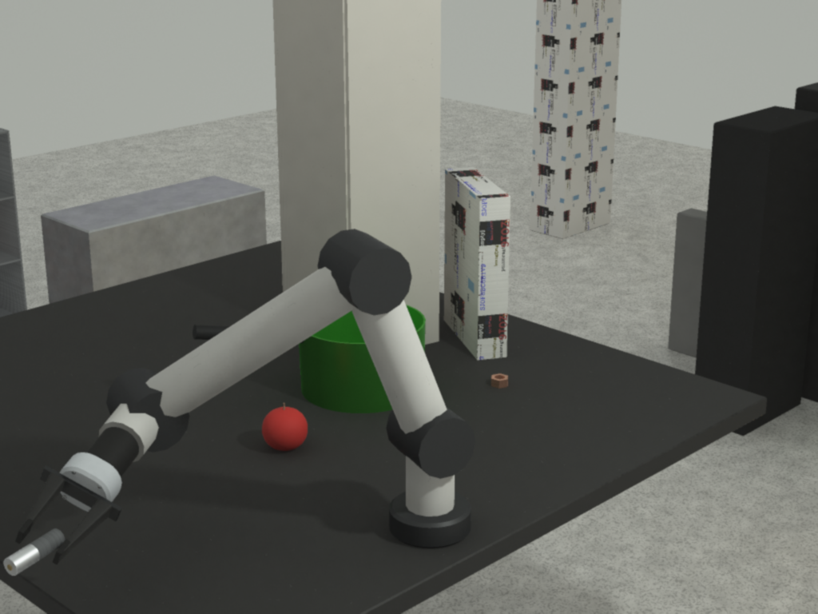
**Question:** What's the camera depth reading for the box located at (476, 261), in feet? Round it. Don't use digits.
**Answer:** seven feet

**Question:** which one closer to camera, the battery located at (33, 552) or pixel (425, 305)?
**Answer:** the battery located at (33, 552)

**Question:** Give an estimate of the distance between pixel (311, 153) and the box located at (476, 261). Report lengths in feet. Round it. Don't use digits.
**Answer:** one foot

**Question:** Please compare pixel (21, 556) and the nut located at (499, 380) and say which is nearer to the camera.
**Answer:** pixel (21, 556)

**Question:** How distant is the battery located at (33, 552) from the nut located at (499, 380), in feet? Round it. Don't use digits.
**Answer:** three feet

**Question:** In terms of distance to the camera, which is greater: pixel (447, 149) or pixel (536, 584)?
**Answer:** pixel (447, 149)

